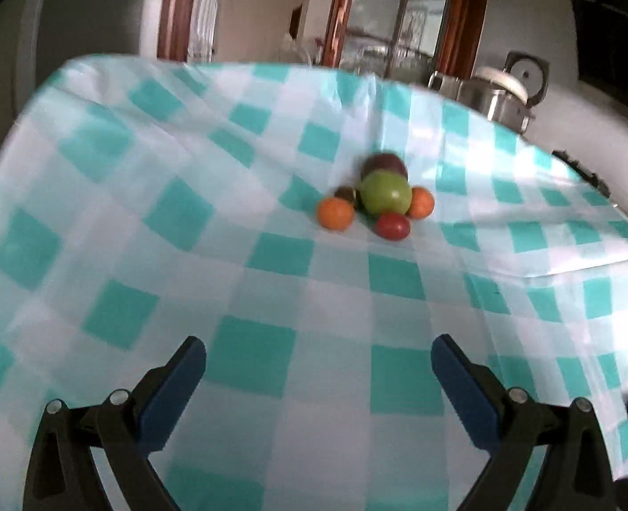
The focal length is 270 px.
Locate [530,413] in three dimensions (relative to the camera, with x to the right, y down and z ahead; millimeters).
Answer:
(61, 45, 49)

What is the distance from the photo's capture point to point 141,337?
16.4 centimetres

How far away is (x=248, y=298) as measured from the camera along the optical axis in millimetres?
212

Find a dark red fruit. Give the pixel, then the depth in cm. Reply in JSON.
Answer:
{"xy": [385, 164], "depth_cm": 33.8}

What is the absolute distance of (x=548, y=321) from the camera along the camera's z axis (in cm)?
23.7

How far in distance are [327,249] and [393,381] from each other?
0.481 feet

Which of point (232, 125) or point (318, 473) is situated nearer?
point (318, 473)

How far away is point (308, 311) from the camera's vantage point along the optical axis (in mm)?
212

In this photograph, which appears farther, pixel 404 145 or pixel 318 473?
pixel 404 145

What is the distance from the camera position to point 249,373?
6.41 inches

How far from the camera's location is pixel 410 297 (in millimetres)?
239

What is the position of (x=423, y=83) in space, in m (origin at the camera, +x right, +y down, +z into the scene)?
(0.644, -1.033, 1.299)

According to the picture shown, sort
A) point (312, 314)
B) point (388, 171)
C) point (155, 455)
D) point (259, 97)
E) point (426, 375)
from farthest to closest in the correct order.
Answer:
point (259, 97)
point (388, 171)
point (312, 314)
point (426, 375)
point (155, 455)

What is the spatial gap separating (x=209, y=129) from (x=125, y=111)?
4.02 inches

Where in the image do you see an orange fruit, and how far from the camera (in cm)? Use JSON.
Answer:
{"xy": [335, 214], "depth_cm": 28.4}

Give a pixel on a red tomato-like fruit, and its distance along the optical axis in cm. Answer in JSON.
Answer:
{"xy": [393, 226], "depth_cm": 29.1}

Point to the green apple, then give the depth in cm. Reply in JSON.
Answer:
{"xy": [385, 192], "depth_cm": 30.1}

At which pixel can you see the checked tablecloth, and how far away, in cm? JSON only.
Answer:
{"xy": [258, 361], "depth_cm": 17.1}

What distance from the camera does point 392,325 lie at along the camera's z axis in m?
0.212

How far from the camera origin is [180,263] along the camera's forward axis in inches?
8.91

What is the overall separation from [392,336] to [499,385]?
140mm

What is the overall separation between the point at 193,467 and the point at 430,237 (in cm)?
33.9
